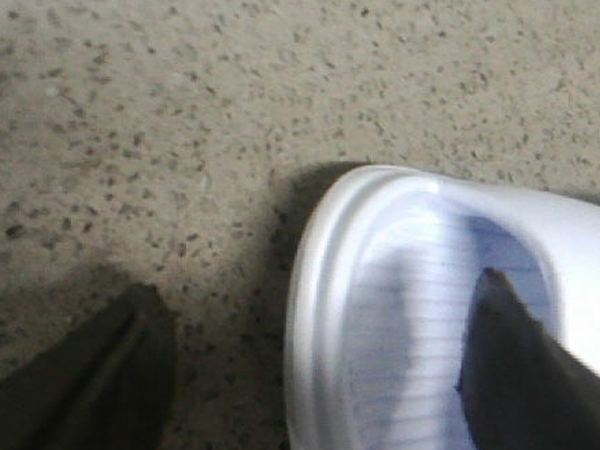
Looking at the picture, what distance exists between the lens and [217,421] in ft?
0.44

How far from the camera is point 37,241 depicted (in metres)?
0.12

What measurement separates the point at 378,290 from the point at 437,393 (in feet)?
0.08

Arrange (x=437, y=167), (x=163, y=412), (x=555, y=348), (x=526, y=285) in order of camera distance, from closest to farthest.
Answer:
1. (x=555, y=348)
2. (x=163, y=412)
3. (x=526, y=285)
4. (x=437, y=167)

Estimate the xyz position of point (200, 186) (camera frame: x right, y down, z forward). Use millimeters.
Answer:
(-20, -8, 138)

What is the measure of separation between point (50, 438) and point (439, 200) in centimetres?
9.0

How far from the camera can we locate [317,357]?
119 mm

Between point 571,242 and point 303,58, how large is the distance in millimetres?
72

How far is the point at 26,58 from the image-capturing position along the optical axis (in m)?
0.12

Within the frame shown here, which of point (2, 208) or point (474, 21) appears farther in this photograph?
point (474, 21)

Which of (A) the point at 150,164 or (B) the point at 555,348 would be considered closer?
(B) the point at 555,348

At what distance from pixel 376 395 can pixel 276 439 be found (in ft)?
0.08

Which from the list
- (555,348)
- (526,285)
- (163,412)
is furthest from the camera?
(526,285)

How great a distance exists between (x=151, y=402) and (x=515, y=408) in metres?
0.06

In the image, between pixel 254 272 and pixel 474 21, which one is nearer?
pixel 254 272

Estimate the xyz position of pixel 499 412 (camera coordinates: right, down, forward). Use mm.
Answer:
(30, 28, 102)

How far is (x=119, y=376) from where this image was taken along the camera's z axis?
3.68 inches

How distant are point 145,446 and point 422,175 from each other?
0.07 metres

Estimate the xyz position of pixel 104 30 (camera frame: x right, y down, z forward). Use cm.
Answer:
(-3.8, -3.8, 13.1)

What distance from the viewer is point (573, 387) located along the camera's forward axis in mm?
84

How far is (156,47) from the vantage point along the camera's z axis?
136mm

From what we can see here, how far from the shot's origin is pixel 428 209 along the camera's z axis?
14.1cm

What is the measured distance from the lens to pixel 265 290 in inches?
5.64
